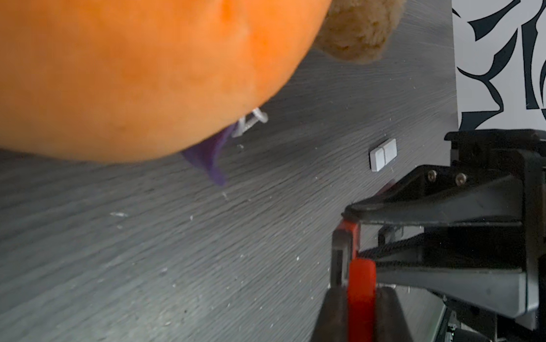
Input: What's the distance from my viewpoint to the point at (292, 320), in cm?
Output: 22.2
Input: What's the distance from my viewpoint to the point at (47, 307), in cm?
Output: 12.8
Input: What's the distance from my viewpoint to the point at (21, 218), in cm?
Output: 12.1
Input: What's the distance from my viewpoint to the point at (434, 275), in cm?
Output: 13.4
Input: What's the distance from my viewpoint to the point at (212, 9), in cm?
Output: 5.7
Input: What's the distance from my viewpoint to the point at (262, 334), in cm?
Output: 20.2
